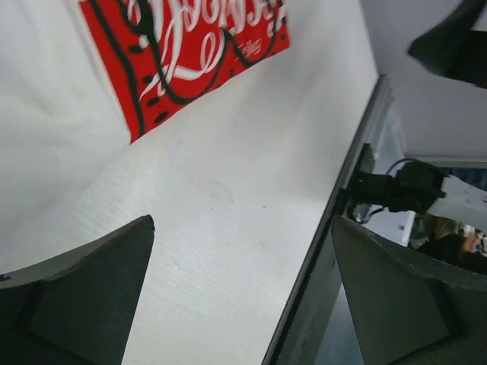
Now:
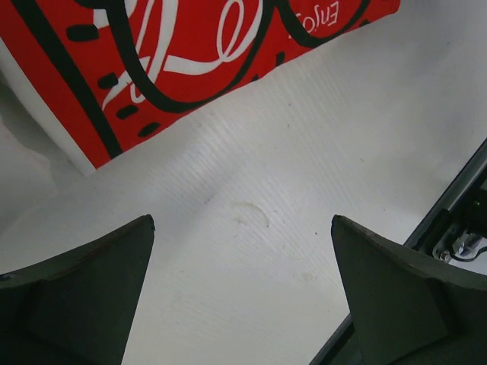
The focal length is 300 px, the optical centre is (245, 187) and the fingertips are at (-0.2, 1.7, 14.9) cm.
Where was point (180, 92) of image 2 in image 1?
[182, 90]
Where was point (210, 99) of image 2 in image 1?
[196, 97]
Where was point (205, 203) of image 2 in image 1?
[190, 181]
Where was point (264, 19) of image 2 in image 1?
[225, 46]
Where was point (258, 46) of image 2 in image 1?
[221, 63]
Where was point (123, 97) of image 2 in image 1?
[153, 91]
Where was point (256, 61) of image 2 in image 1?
[220, 73]
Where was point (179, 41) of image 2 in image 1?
[182, 57]
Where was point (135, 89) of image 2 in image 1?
[161, 85]
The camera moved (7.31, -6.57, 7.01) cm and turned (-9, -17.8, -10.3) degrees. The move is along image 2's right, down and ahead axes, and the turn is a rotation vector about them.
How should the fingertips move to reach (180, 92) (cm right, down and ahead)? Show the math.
Match in image 1: (182, 90)
Lens distortion: small
Without the rotation = (182, 90) rotated by (9, 17.8, 10.3) degrees = (299, 34)
Disparity in x = 299 − 180 = 119 px
Pixels from centre = 299 − 245 = 54 px
Depth = (focal length × move right − pixels from centre × move ahead) ÷ disparity = (300 × 7.31 − 54 × 7.01) ÷ 119 = (2193 − 378.54) ÷ 119 = 1814.46 ÷ 119 = 15.2 cm
Right of the camera = (x − centre x) × depth ÷ focal length = (180 − 245) × 15.2 ÷ 300 = -3.3 cm
Down from the camera = (y − centre y) × depth ÷ focal length = (92 − 187) × 15.2 ÷ 300 = -4.8 cm
From the fingertips = (right, down, depth) − fingertips = (-3.3, -4.8, 15.2) − (-0.2, 1.7, 14.9) = (-3.1, -6.5, 0.3) cm
Between the fingers? no
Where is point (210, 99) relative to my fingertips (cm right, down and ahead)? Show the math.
Match in image 1: (196, 97)
Lens distortion: small
Without the rotation = (196, 97) rotated by (9, 17.8, 10.3) degrees = (312, 42)
Disparity in x = 312 − 210 = 102 px
Pixels from centre = 312 − 245 = 67 px
Depth = (focal length × move right − pixels from centre × move ahead) ÷ disparity = (300 × 7.31 − 67 × 7.01) ÷ 102 = (2193 − 469.67) ÷ 102 = 1723.33 ÷ 102 = 16.9 cm
Right of the camera = (x − centre x) × depth ÷ focal length = (210 − 245) × 16.9 ÷ 300 = -2.0 cm
Down from the camera = (y − centre y) × depth ÷ focal length = (99 − 187) × 16.9 ÷ 300 = -5.0 cm
From the fingertips = (right, down, depth) − fingertips = (-2.0, -5.0, 16.9) − (-0.2, 1.7, 14.9) = (-1.8, -6.7, 2.0) cm
Between the fingers? no
